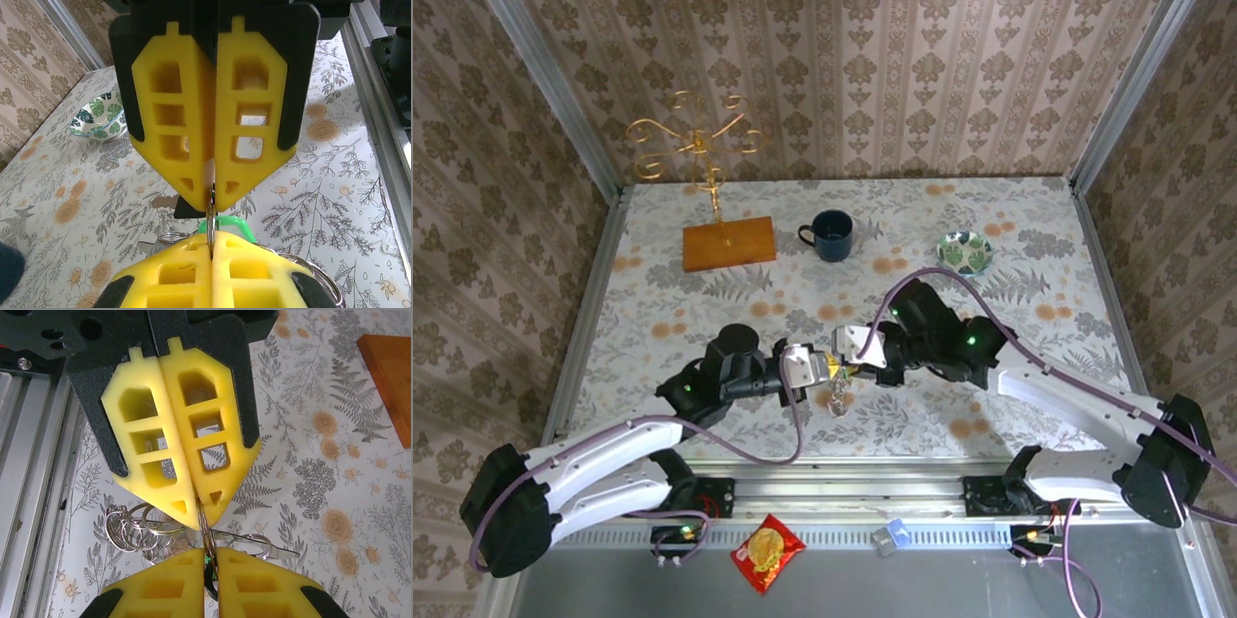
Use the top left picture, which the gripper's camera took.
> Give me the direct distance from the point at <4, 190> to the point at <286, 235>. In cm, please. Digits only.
54.2
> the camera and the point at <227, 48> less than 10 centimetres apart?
yes
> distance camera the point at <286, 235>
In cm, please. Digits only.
26.0
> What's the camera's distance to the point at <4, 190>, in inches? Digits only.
19.5
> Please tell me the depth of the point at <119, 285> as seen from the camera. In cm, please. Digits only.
6.1
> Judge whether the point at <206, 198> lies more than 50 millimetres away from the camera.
yes
